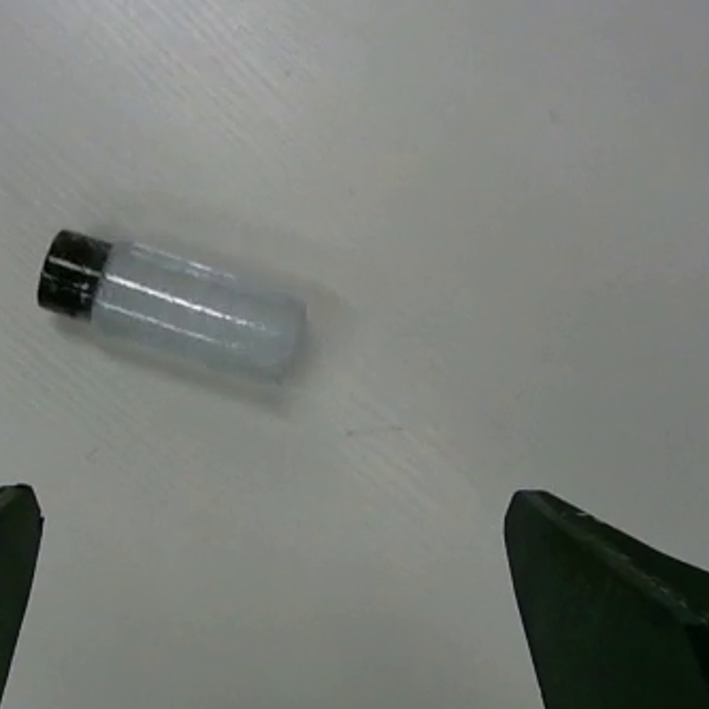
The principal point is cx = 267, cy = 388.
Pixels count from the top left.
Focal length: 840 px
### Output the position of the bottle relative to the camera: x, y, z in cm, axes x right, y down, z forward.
(-3.9, -3.1, 28.2)

